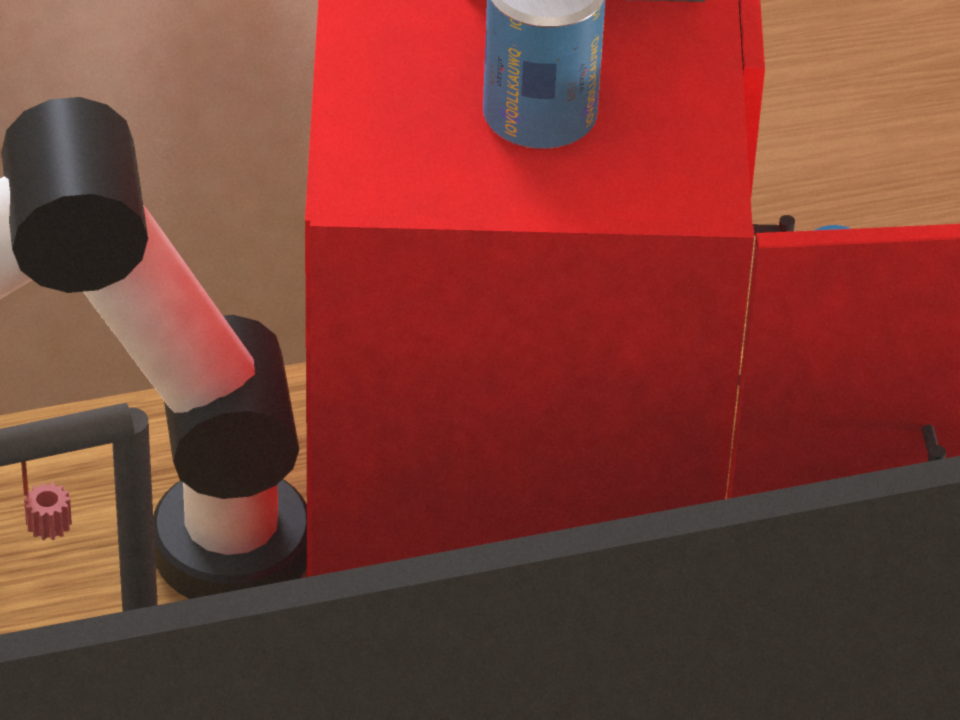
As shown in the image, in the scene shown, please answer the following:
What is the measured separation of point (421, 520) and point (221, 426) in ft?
0.624

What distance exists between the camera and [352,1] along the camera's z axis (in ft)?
8.174

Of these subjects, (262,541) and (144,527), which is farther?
(262,541)

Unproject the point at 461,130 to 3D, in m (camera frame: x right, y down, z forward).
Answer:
(-0.012, -0.148, 2.403)

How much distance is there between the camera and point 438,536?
8.327ft

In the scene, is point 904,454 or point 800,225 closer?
point 904,454

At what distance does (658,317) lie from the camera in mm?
2389

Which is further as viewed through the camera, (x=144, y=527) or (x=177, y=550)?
(x=177, y=550)

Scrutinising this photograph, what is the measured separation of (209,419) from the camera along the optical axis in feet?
8.626

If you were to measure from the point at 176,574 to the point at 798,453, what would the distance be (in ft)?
1.730

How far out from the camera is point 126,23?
312.6 cm

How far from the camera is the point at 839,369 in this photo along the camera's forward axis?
2.419 metres

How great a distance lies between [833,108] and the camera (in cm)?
416.9

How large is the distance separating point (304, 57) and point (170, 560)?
0.614 m

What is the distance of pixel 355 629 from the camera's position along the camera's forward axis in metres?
2.117

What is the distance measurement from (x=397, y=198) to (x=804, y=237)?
25.7 centimetres

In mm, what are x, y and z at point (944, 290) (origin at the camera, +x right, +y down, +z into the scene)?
(295, -44, 2377)
